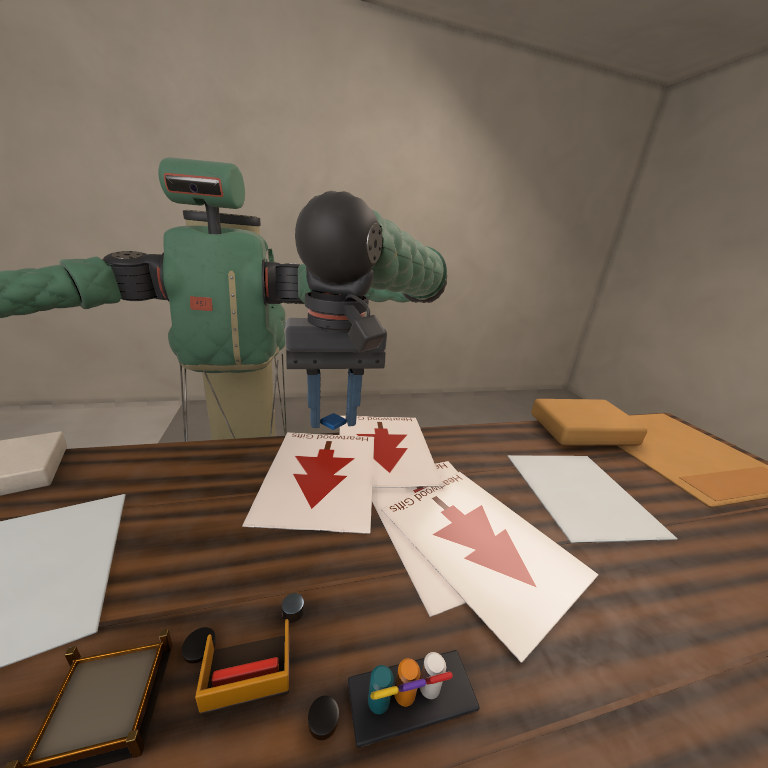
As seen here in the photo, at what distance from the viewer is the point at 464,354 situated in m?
2.89

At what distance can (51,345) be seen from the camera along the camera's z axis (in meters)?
2.11

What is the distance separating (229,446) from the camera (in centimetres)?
77.7

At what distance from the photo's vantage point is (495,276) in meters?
2.67

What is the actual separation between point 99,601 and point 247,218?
1.14 meters

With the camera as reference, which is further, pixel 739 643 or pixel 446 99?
pixel 446 99

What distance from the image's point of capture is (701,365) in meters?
2.23

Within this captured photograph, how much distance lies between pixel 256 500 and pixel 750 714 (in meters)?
0.73

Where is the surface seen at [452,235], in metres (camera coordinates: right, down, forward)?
(0.501, -1.086, 2.450)

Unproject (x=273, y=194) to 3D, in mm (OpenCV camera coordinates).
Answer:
(-684, -1174, 2076)

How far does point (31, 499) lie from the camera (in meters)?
0.59

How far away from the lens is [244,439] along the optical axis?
0.81m

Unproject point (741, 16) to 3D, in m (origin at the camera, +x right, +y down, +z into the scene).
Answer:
(1.780, -1.830, 1.669)

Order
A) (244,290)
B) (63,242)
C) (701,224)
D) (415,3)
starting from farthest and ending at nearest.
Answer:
(701,224) → (63,242) → (415,3) → (244,290)

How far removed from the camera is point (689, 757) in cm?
35.5

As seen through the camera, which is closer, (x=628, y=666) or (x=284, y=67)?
(x=628, y=666)

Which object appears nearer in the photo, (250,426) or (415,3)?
(250,426)

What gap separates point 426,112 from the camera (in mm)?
2098

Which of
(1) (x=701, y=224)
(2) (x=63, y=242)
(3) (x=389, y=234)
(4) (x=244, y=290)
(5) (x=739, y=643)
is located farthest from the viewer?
(1) (x=701, y=224)

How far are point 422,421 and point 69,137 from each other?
259.2cm

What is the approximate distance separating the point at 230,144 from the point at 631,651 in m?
2.58

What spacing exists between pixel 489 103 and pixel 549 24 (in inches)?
16.82

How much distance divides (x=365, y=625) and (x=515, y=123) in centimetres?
289.0
